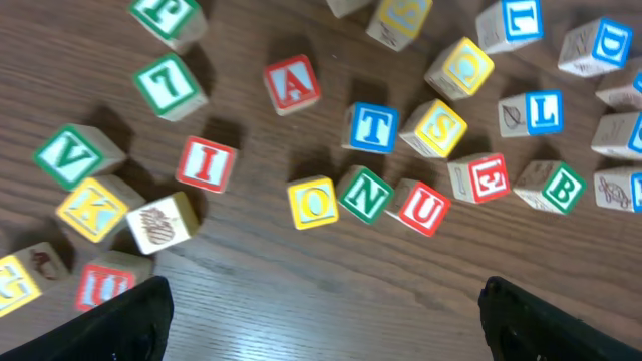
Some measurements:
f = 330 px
Q: Based on the wrist camera image, which vertical direction must the end effector shift to point directly at the yellow-faced cube at (459,70)? Reply in plain English.
In the camera picture, the jaws need to travel toward the yellow-faced cube at (459,70) by going up.
Does the yellow cube at (435,128) appear on the left or right relative to the tool tip? Reply in plain English.
Aligning the TCP with the yellow cube at (435,128) requires a shift to the right.
Could you estimate how far the yellow cube at (435,128) is from the camera? Roughly is fine. Reply in plain English.
From where the picture was taken, the yellow cube at (435,128) is about 226 millimetres away.
How much does the wrist need to advance for the fingertips to be even with the yellow-faced cube at (459,70)? Roughly is fine. Reply in plain English.
The remaining forward travel before the fingers are even with the yellow-faced cube at (459,70) is 166 millimetres.
Is the yellow-faced cube at (459,70) positioned to the left or right of the gripper in this frame? Reply in plain English.
To center on the yellow-faced cube at (459,70), the arm must translate right.
how far up or down should you move the gripper, in its own frame, to line up on the yellow cube at (435,128)? Roughly is fine. Reply in plain English.
The up/down offset of the yellow cube at (435,128) from the tool axis, in the tool frame, is 5 millimetres up.
